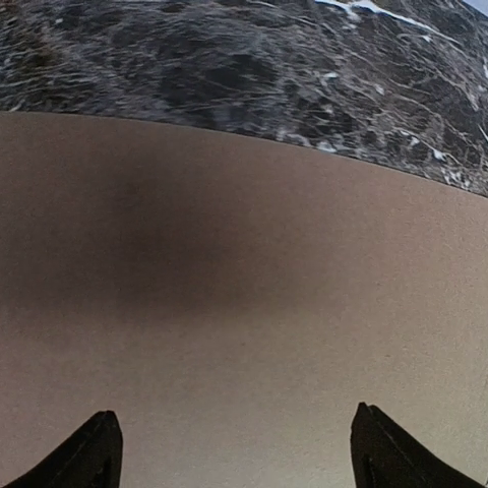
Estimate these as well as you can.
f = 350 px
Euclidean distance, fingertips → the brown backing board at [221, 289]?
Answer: 82 millimeters.
